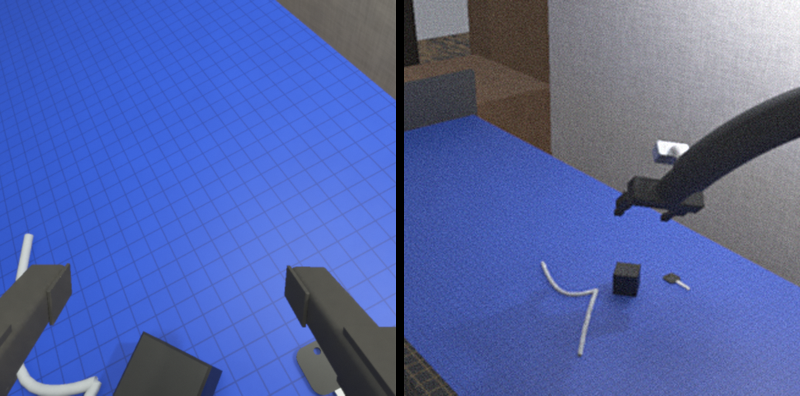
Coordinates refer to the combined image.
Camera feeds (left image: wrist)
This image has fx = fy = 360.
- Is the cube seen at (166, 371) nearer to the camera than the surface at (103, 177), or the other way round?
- The cube seen at (166, 371).
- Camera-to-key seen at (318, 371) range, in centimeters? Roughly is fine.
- 20 centimeters.
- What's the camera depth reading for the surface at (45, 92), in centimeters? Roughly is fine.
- 37 centimeters.
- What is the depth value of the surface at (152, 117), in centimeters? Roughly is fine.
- 32 centimeters.
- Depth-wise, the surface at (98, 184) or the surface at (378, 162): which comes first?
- The surface at (378, 162).
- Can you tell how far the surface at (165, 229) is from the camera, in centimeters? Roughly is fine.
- 27 centimeters.
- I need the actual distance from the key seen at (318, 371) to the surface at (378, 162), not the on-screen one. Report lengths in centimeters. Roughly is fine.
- 15 centimeters.
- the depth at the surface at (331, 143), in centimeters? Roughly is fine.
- 27 centimeters.
